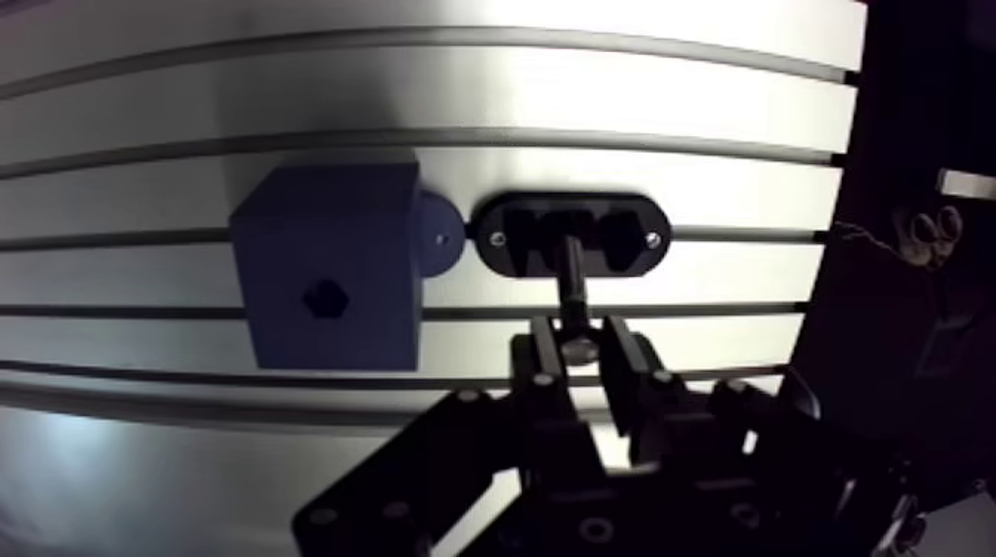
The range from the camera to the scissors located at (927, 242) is 128.7 cm.
